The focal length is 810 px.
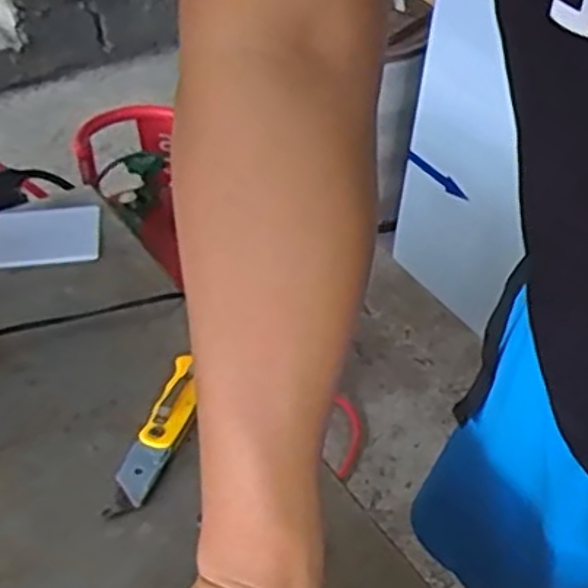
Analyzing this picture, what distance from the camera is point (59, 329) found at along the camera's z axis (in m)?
0.699

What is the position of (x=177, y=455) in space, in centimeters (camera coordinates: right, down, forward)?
(-8.1, 11.6, 58.6)

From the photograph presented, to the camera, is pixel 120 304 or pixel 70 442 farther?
pixel 120 304

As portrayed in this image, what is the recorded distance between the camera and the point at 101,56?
9.240 feet

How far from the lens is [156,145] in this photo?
141.4 centimetres

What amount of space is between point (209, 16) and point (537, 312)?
0.695 ft

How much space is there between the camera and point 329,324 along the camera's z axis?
1.179ft

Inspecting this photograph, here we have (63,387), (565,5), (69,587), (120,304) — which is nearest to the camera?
(565,5)

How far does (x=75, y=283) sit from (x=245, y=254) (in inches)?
17.07

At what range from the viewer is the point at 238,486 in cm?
36.2

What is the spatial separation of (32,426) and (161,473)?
0.352 feet

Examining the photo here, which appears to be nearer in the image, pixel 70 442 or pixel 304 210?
pixel 304 210

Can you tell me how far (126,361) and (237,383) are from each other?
12.76 inches

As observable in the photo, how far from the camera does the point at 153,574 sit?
51.7 cm

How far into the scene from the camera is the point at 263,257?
346 millimetres

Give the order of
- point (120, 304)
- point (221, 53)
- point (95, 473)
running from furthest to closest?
point (120, 304) > point (95, 473) > point (221, 53)

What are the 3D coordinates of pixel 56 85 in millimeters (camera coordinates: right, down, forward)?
(-712, -628, 2737)

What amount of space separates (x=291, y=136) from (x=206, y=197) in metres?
0.042

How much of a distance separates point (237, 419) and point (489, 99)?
1.437 m

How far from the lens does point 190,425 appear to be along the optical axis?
0.600 m

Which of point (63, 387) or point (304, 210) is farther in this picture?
point (63, 387)

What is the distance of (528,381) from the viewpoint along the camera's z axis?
21.69 inches

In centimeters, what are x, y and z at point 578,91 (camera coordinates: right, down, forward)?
(9.8, -6.9, 27.6)
